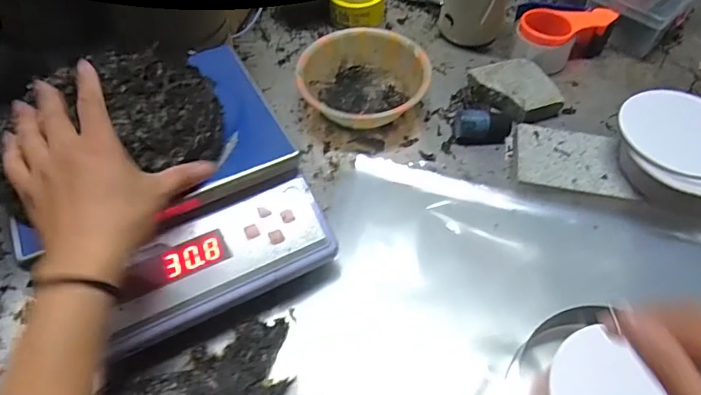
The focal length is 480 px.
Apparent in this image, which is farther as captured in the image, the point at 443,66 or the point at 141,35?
the point at 443,66

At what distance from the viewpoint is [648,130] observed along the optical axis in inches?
23.18

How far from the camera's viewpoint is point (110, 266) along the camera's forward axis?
0.317 m

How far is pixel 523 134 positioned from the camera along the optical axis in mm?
639

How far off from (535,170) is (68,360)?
1.726 feet

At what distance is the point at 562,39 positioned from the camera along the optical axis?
725mm

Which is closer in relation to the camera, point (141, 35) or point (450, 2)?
point (141, 35)

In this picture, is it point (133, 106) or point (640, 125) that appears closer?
point (133, 106)

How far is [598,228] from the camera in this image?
0.577m

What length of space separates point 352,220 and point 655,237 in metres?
0.364

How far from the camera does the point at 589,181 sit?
0.591 metres

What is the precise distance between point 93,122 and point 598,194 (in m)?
0.547

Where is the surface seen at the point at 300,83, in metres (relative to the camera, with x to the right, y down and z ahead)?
(-0.068, -0.154, 0.650)

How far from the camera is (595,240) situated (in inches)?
22.61

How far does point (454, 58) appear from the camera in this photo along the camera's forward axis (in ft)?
2.521

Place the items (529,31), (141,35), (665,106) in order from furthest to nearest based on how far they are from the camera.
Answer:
(529,31), (141,35), (665,106)

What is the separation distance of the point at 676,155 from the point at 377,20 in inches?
19.07

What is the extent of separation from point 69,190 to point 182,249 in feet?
0.522

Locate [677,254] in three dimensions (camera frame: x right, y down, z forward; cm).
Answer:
(38.8, 6.8, 56.7)

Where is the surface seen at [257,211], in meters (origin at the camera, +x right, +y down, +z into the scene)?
(-0.097, 0.015, 0.500)

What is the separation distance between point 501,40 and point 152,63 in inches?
22.12

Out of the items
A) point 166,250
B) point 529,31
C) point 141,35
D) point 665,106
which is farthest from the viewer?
point 529,31

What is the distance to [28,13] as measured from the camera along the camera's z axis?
66.4cm
